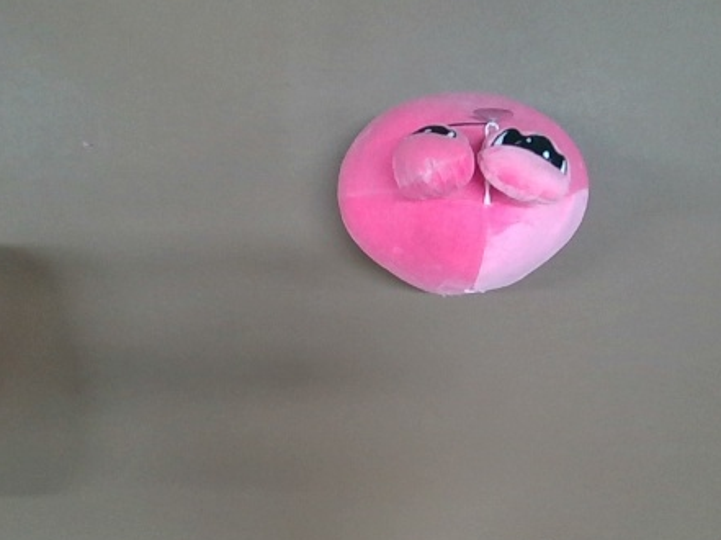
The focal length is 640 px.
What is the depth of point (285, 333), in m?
0.594
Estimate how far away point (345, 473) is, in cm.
62.7
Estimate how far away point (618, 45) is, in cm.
52.1
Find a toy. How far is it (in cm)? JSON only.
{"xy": [461, 193], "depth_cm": 40.6}
